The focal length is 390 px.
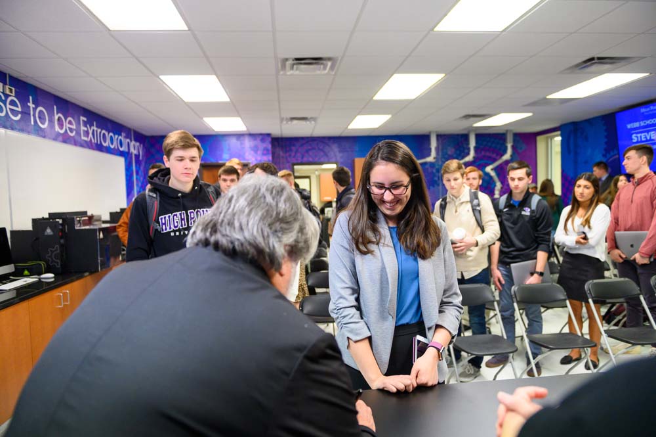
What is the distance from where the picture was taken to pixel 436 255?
1.56m

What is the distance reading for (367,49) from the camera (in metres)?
4.19

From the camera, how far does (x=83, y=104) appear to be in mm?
5984

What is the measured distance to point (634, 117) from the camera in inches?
287

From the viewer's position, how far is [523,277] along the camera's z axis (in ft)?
11.4

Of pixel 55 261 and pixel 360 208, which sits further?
pixel 55 261

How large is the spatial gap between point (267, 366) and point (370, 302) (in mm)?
908

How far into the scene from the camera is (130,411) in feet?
1.95

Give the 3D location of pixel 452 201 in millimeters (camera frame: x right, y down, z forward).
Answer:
(1166, -160, 3615)

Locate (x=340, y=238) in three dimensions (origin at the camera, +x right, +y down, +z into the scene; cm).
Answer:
(5, 8, 160)

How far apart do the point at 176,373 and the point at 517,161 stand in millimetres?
3741

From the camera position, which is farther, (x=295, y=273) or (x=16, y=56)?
(x=16, y=56)

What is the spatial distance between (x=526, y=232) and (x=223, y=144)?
7543 millimetres

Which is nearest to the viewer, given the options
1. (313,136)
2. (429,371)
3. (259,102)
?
(429,371)

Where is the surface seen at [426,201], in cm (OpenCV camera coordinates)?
(42, -7, 164)

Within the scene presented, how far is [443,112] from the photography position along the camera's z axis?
25.1 feet

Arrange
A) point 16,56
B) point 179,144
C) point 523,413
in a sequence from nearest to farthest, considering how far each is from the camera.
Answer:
point 523,413 → point 179,144 → point 16,56

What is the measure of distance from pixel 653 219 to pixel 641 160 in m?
0.66

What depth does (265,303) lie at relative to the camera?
0.70 m

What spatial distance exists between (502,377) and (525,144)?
9197mm

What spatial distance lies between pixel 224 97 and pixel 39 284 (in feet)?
12.2

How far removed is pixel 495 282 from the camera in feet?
12.3

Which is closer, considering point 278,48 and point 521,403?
point 521,403
